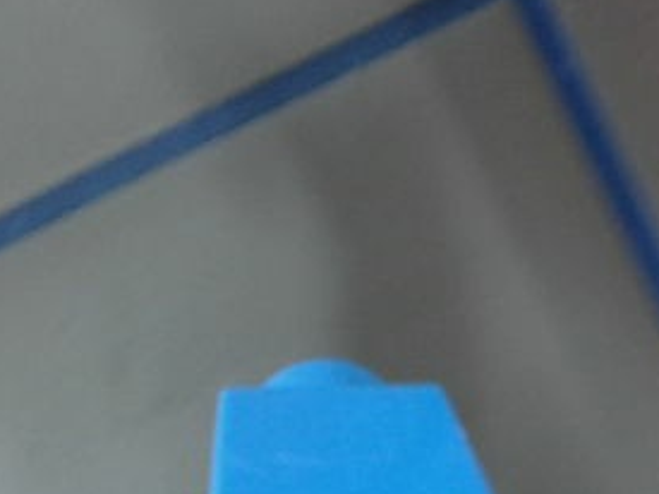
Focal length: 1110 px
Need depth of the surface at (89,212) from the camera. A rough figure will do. 340 millimeters or so.
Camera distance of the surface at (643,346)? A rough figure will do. Estimated at 343 millimeters.
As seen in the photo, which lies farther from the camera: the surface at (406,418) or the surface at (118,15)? The surface at (118,15) is deeper.
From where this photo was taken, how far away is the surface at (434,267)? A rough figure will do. Around 342 millimeters.
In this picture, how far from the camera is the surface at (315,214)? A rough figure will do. I'd estimate 341 millimeters.
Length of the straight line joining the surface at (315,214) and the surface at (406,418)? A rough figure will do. ~192 millimeters
